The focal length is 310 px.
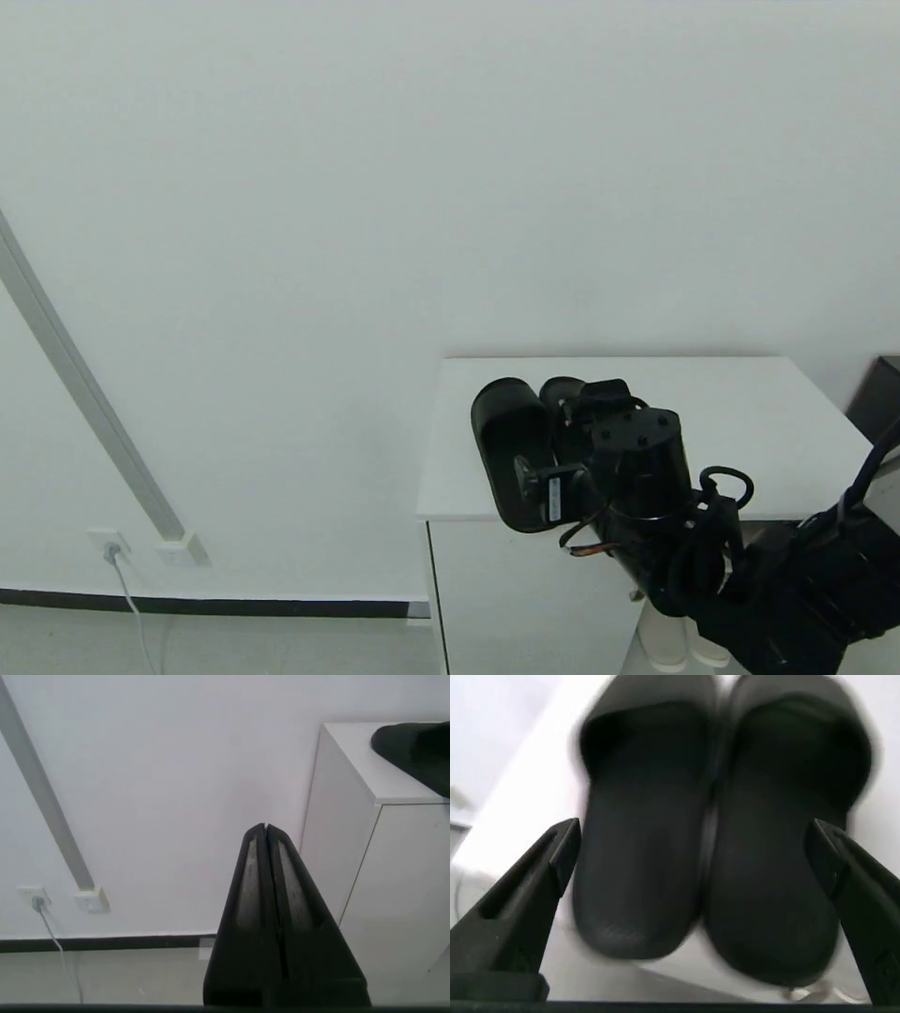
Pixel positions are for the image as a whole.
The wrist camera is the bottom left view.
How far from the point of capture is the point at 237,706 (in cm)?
51.0

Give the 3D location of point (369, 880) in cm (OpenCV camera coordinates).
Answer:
(19.8, 5.1, 40.5)

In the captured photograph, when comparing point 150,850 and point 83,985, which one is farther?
point 83,985

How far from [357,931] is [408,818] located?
229 millimetres

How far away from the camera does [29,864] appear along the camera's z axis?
70.6 cm

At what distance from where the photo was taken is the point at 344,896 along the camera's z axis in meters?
0.438

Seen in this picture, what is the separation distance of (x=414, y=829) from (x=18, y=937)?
39.65 inches

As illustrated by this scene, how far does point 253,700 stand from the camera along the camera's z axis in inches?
19.92

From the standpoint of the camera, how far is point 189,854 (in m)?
0.700

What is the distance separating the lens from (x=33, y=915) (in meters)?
0.816

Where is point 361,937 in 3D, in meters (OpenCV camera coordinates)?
(0.232, 0.159, 0.501)

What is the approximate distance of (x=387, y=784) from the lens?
0.344 m

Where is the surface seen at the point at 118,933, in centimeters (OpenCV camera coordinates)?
(-30.5, 25.6, 87.4)

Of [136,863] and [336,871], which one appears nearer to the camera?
[336,871]

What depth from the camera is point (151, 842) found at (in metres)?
0.676

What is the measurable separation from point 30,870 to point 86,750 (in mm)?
351

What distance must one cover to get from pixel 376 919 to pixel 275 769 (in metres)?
0.320

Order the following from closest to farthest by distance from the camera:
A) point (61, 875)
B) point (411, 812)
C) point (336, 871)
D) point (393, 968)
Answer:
point (411, 812) → point (336, 871) → point (393, 968) → point (61, 875)

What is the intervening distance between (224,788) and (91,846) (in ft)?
1.061

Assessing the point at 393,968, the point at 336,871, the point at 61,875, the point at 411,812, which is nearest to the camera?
the point at 411,812

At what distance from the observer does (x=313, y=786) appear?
22.71 inches

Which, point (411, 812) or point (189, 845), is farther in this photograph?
point (189, 845)

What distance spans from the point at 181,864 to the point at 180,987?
14.71 inches
